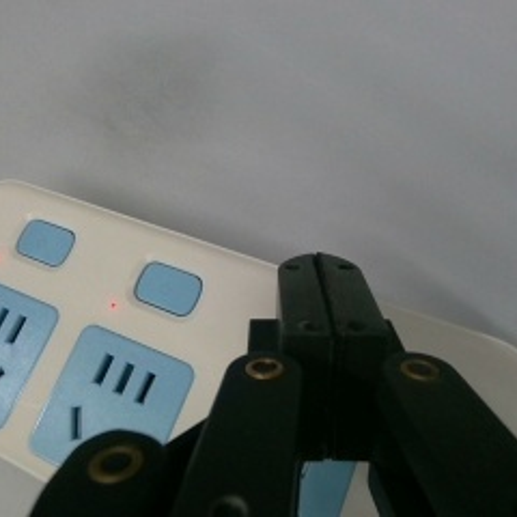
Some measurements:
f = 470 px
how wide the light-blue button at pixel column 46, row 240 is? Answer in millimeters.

About 11 millimeters.

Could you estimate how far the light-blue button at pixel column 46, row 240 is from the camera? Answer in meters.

I'd estimate 0.135 meters.

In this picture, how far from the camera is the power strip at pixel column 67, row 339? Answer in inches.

The power strip at pixel column 67, row 339 sits about 4.8 inches away.

